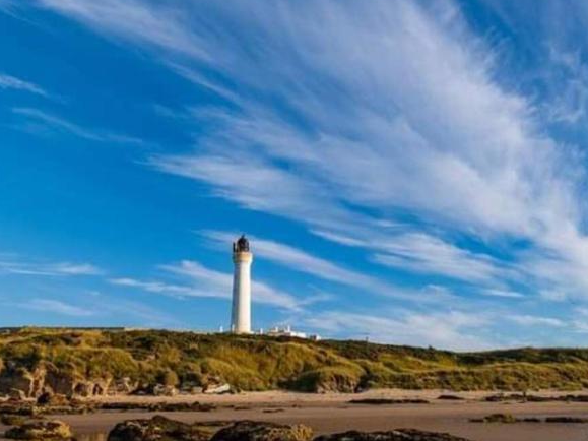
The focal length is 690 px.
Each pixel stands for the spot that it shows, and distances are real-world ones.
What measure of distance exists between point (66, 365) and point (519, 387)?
40.8 metres

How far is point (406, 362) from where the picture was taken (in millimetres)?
72024

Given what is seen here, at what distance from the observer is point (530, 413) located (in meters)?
39.7

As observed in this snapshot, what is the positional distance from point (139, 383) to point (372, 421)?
90.7ft

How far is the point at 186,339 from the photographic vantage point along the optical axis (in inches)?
2683

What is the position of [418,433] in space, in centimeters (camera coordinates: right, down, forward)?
(364, 623, 1966)

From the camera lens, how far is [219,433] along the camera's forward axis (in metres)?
22.9

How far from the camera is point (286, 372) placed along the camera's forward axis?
62382 millimetres

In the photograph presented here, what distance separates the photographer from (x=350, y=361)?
66.8m

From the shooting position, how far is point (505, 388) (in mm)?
63213

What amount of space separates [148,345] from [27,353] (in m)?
11.1

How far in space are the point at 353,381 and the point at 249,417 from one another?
2529 centimetres

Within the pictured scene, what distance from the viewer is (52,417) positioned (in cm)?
3557

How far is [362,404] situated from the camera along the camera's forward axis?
45688mm

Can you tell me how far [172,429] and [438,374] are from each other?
44973 mm

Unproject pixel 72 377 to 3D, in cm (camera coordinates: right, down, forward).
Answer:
(-1674, 1208, 5271)

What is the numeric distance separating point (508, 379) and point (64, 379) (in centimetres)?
4029

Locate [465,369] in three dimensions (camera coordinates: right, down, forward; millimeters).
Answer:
(17689, 15470, 69772)
